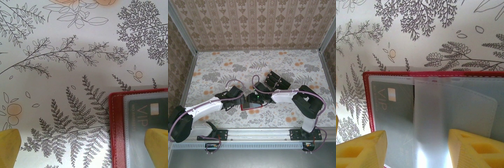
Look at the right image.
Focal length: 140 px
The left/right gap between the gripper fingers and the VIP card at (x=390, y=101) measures 22 millimeters to the left.
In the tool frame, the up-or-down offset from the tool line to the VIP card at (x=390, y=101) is 9 millimeters up.
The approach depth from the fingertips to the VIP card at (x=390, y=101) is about 30 millimeters.
